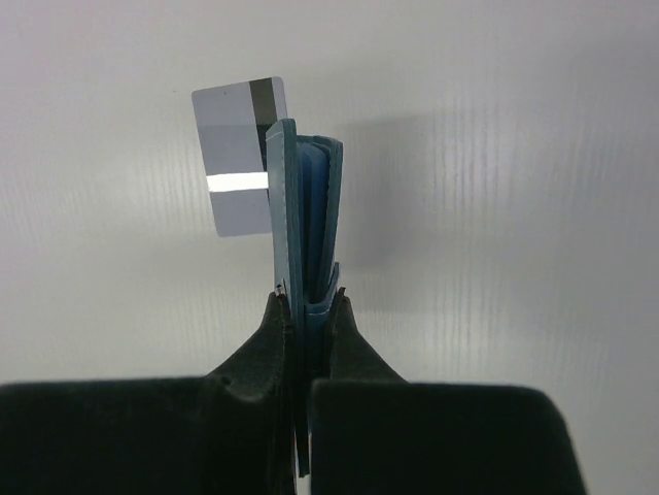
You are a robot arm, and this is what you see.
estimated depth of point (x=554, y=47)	20 cm
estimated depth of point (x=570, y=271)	22 cm
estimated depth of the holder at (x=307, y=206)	12 cm
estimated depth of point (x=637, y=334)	22 cm
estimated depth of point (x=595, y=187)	21 cm
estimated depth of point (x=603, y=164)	20 cm
